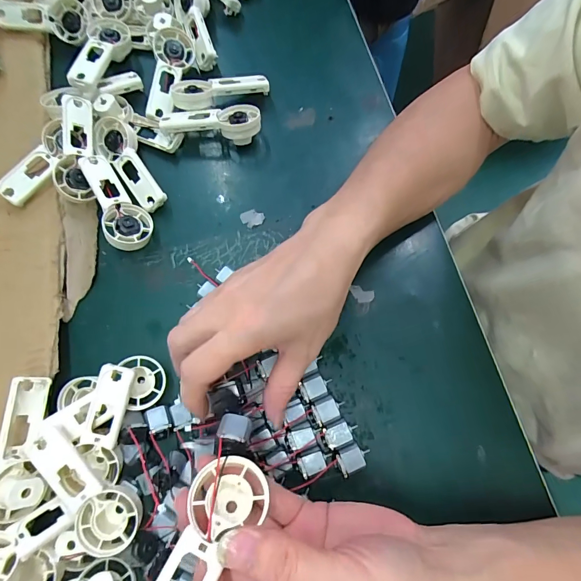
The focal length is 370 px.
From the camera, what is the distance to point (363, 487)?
282 millimetres

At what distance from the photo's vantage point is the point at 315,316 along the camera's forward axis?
0.234 m

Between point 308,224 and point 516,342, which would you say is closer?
point 308,224

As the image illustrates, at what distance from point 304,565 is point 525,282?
0.842 feet

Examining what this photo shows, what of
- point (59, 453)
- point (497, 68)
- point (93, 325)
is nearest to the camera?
point (59, 453)

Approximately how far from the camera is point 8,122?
363mm

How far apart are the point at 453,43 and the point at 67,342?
1.104m

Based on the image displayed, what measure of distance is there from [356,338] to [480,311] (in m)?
0.144

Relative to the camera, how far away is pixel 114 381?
26.6 cm

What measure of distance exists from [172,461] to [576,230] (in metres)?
0.319

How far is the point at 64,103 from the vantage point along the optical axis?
0.327 meters

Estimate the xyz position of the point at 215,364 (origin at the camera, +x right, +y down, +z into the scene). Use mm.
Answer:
(-45, 45, 223)

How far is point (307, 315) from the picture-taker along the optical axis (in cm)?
23.2

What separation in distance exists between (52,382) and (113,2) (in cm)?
37.3

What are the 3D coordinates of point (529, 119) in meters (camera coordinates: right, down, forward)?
(0.181, -0.130, 0.279)

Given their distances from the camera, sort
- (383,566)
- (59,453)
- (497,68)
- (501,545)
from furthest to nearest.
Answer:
(497,68)
(59,453)
(501,545)
(383,566)

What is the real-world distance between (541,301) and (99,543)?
1.181ft

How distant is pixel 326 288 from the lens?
236mm

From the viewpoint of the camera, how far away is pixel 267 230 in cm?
34.3

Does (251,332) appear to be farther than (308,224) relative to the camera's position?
No

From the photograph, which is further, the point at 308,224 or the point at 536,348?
the point at 536,348

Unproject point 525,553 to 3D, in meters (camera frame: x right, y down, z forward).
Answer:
(0.136, 0.152, 0.213)

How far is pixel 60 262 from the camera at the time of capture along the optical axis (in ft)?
1.065
